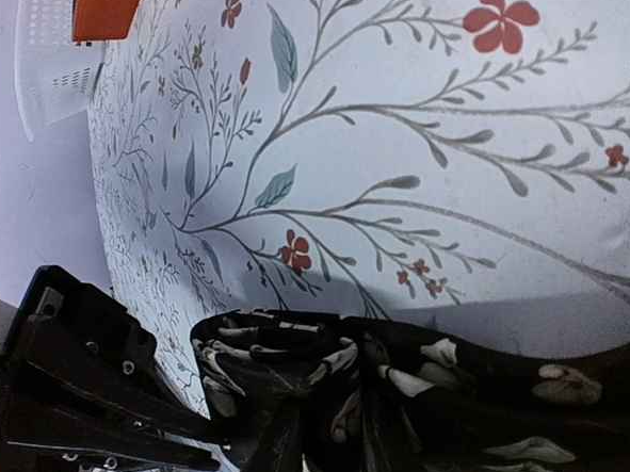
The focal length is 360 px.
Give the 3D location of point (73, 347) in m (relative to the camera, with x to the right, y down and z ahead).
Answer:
(-0.085, 0.040, 0.105)

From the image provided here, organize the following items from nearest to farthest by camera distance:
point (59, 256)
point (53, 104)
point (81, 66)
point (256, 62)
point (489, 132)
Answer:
point (489, 132), point (256, 62), point (81, 66), point (53, 104), point (59, 256)

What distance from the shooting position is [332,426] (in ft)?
0.272

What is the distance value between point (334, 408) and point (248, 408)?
0.032 meters

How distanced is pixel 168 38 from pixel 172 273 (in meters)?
0.152

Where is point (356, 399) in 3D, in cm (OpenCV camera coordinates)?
(1.0, 4.2, 8.6)

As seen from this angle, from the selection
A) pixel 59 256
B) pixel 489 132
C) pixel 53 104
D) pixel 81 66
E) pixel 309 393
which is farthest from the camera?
pixel 59 256

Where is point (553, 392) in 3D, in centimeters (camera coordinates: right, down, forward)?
(3.7, 2.5, 4.5)

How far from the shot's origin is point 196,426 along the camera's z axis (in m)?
0.098

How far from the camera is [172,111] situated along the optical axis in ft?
0.598

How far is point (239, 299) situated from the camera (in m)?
0.160

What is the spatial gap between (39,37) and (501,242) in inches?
17.00

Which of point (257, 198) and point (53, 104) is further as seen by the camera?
point (53, 104)

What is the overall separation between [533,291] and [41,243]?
0.740 m

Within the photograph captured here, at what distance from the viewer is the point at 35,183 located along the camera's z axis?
52.8 centimetres

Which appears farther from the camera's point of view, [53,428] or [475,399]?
[53,428]

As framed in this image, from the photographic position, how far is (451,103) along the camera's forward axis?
0.066m

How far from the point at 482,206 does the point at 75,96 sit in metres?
0.517

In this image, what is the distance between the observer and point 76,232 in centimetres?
58.9

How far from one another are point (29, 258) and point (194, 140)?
614 mm

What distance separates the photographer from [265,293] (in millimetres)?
140

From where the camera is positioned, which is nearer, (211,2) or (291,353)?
(291,353)

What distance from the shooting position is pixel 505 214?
0.062m
